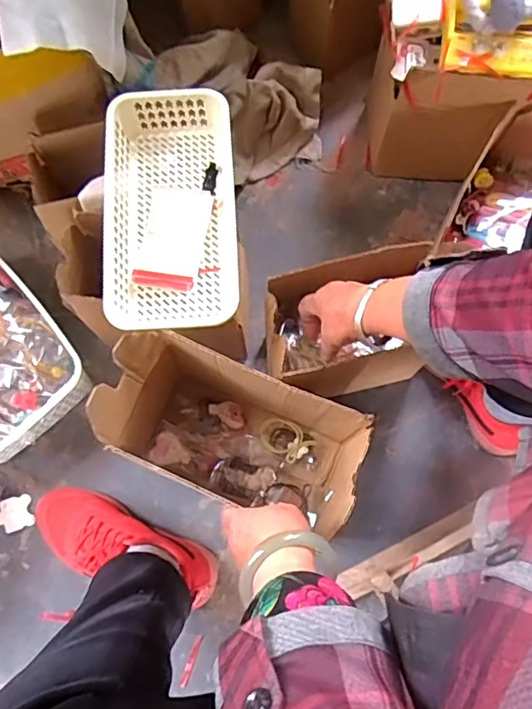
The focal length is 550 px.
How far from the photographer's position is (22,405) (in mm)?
650

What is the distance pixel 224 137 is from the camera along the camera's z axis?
24.08 inches

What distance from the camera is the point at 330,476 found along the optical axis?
2.297ft

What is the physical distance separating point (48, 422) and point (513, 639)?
24.50 inches

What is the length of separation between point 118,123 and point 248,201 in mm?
264

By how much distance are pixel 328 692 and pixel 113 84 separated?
661 mm

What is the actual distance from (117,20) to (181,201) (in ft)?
0.77

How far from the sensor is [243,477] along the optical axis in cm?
68.7

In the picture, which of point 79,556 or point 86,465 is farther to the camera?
point 86,465

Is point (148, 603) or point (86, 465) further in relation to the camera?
point (86, 465)

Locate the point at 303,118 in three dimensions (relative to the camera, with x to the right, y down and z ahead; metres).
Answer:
(0.057, -0.350, 0.816)

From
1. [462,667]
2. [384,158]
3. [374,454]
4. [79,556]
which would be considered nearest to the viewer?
[462,667]

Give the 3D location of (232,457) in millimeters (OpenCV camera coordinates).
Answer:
(-43, 132, 695)

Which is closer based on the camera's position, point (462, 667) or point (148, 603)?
point (462, 667)

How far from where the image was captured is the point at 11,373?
656 millimetres

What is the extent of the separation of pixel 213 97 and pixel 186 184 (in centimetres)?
9.6

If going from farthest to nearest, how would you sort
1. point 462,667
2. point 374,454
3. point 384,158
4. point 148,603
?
point 384,158
point 374,454
point 148,603
point 462,667

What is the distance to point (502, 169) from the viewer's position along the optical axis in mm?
760

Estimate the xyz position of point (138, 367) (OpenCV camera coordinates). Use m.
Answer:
(-0.129, 0.013, 0.553)

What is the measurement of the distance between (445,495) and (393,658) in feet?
1.43

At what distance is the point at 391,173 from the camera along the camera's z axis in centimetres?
82.5

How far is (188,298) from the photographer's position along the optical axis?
0.58 m

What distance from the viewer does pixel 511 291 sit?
355 millimetres
